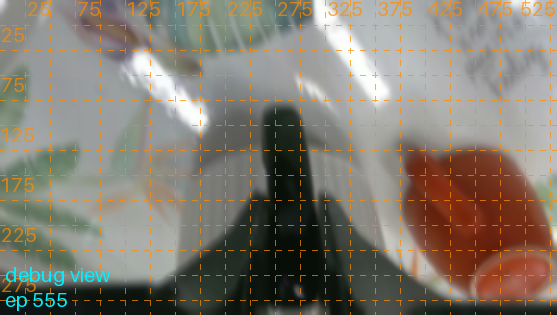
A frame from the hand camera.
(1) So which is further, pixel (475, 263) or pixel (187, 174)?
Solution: pixel (187, 174)
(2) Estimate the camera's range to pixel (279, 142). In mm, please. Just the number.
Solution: 142
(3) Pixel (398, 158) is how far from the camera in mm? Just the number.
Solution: 224
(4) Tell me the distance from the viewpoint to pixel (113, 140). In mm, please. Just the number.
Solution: 214
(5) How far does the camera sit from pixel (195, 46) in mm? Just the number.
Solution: 191
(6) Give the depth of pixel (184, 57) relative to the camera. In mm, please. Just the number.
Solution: 194
